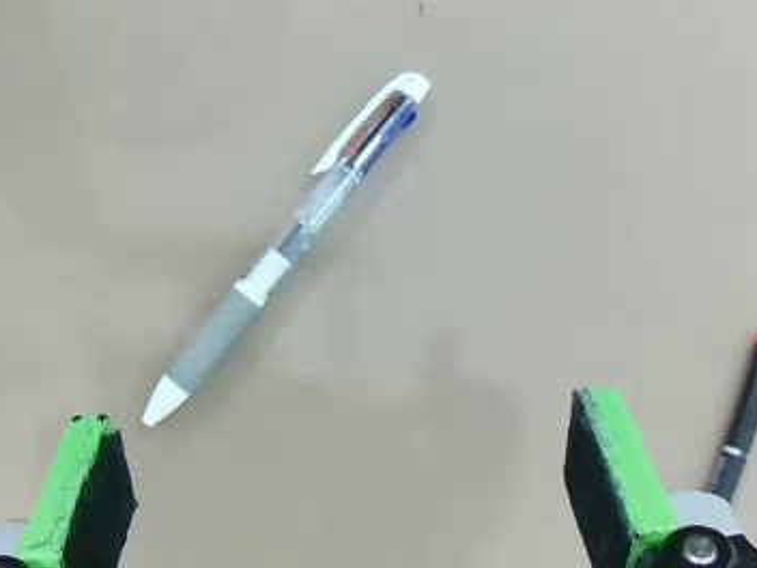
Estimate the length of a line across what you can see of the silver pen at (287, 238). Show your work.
True size ≈ 14.5 cm
Edges: (142, 422), (419, 73)
Apparent size = √((419 - 142)² + (422 - 73)²) = 446 px
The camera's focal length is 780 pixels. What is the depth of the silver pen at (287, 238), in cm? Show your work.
Distance from the camera = focal length · true size / apparent size = 780 · 14.5 / 446 = 25.4 cm
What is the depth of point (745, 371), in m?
0.268
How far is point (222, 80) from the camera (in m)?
0.249
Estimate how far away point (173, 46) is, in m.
0.247
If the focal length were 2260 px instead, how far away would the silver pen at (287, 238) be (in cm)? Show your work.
Distance from the camera = focal length · true size / apparent size = 2260 · 14.5 / 446 = 73.5 cm
